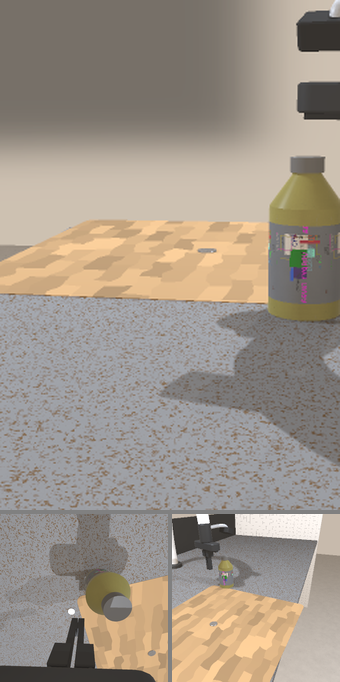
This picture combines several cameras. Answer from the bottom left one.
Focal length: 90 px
Query: What's the depth of the bottle at pixel (112,601) in this frame?
Result: Approximately 94 millimeters
Query: What's the z-distance of the coin at pixel (71,611) from the camera?
Result: Approximately 255 millimeters
Query: Distance of the spot at pixel (140,621) from the lens?
Result: Approximately 267 millimeters
Query: How far does the camera sit from the spot at pixel (92,522)?
Result: Approximately 188 millimeters
Query: Find the distance between the spot at pixel (18,519) and the camera.
Result: Approximately 187 millimeters
Query: Between the spot at pixel (23,587) and the spot at pixel (35,664), which is further from where the shot was taken?
Result: The spot at pixel (35,664)
Query: For the spot at pixel (48,560) and the spot at pixel (151,665), whose distance to the camera is larger?
Result: The spot at pixel (151,665)
